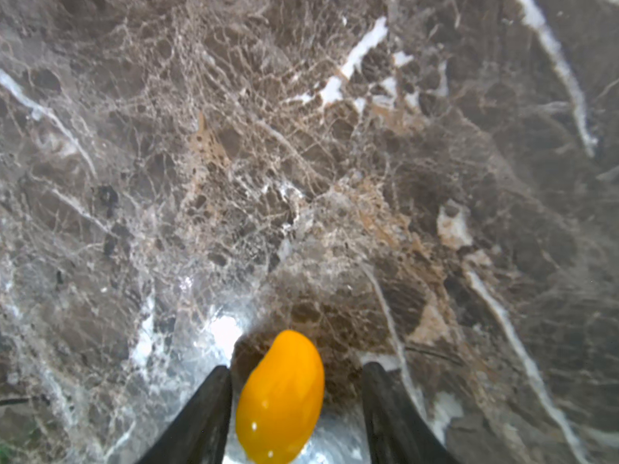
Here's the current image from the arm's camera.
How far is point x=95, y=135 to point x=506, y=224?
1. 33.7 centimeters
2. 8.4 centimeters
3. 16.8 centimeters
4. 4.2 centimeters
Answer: 3.
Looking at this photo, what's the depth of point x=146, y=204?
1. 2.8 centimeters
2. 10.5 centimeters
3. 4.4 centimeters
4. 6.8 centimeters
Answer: 2.
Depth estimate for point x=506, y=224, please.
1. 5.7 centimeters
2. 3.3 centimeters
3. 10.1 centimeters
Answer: 3.
